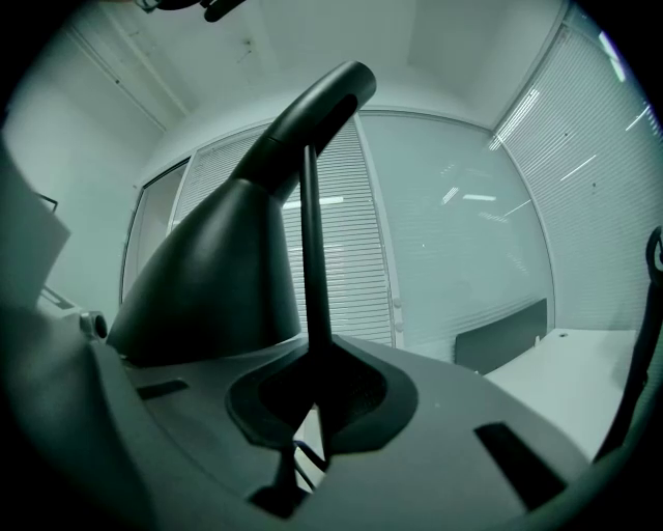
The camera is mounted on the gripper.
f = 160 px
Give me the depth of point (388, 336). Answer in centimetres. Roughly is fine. about 56 centimetres
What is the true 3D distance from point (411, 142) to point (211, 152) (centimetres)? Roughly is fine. about 136 centimetres
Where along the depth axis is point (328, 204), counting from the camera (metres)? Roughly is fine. about 0.68 metres
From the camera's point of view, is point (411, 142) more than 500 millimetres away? yes
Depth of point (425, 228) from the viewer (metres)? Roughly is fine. about 0.61 metres
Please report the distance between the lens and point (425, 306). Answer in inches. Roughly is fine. about 22 inches
